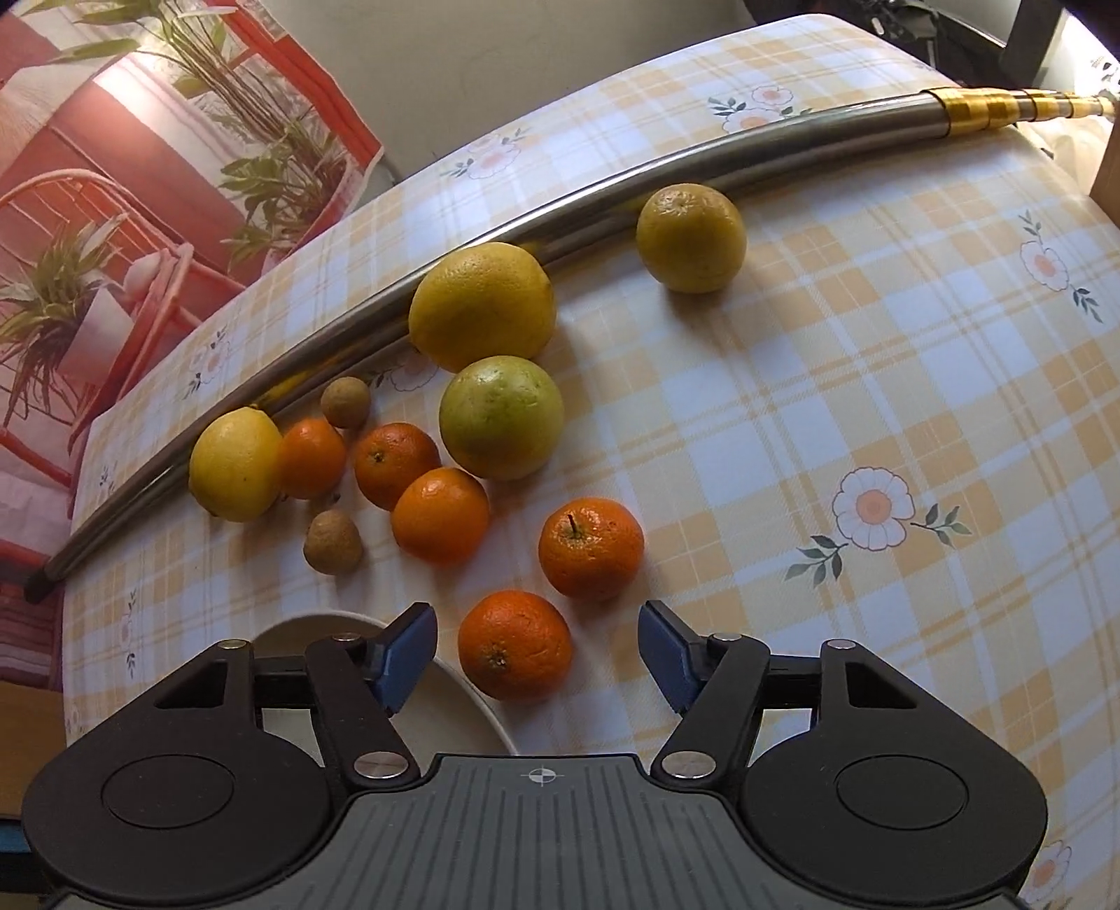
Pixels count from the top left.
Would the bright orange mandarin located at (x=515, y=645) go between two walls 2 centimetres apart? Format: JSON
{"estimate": false}
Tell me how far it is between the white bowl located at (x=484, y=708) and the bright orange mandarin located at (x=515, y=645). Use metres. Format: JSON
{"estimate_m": 0.025}
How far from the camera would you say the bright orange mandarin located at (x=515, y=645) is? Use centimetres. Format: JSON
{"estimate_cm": 16.0}
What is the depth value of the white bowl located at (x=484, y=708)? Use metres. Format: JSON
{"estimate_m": 0.161}
